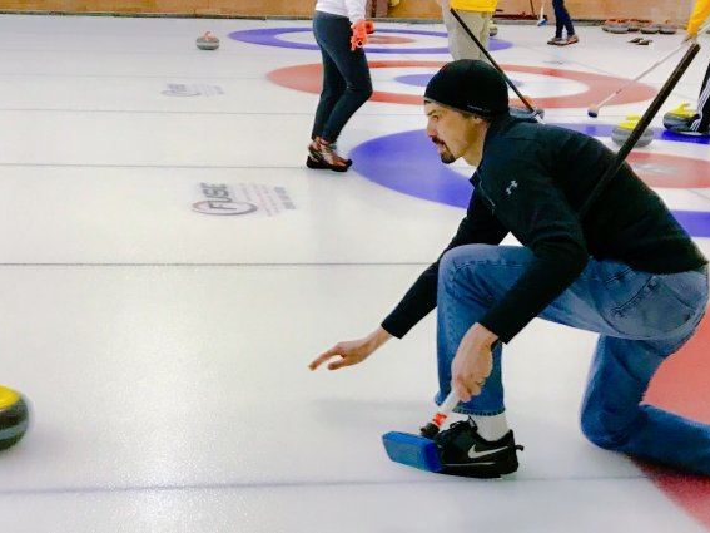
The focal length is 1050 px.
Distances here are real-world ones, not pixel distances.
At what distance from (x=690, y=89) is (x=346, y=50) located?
555 cm

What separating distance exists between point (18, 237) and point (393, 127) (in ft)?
11.5

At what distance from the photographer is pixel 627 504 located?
8.04ft

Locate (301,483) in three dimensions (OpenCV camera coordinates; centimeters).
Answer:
(-13, 51, 246)

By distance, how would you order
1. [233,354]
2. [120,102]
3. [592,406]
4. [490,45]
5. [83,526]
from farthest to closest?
[490,45]
[120,102]
[233,354]
[592,406]
[83,526]

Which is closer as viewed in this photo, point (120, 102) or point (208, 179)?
point (208, 179)

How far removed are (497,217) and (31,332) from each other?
166 centimetres

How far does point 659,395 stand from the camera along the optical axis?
120 inches

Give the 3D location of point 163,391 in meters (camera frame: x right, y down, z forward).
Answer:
(-0.54, 0.35, 2.92)

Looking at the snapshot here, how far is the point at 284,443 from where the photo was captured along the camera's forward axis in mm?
2659

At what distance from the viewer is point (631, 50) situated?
13616 millimetres

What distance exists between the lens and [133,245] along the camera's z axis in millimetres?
4266

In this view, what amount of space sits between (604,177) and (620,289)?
0.88 feet

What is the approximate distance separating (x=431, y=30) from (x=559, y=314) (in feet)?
45.1

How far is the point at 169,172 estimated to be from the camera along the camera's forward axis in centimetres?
556

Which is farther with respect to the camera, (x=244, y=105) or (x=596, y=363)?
(x=244, y=105)

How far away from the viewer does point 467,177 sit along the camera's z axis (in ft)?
19.1

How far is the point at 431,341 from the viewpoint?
3.43 m

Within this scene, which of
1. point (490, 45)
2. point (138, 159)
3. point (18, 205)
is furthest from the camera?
point (490, 45)

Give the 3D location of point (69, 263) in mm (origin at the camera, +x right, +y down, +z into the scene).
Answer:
(-1099, -10, 3986)

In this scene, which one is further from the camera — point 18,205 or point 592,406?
point 18,205

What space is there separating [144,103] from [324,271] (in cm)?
415

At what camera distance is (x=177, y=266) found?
4028 millimetres
